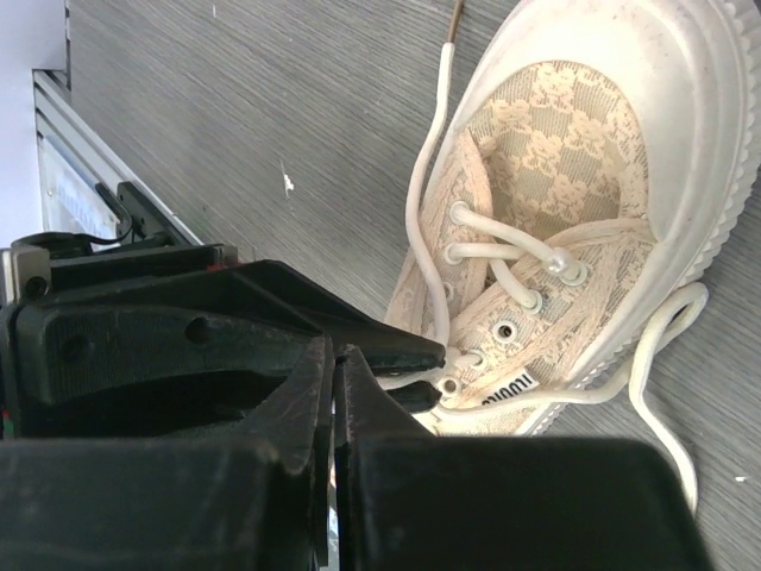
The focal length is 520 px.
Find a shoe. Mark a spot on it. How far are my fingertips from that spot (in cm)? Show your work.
Where the fingertips would meet: pixel (335, 354), depth: about 14.9 cm
Shoe: pixel (573, 219), depth: about 17.9 cm
Forward = object depth - fingertip depth = 17.9 - 14.9 = 3.0 cm
Right of the fingertips: about 8.3 cm
Down from the fingertips: about -4.3 cm
Total distance = sqrt(forward^2 + right^2 + down^2) = sqrt(3.0^2 + 8.3^2 + (-4.3)^2) = 9.8 cm
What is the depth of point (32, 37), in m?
0.534
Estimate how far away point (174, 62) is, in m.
0.375
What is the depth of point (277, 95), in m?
0.312
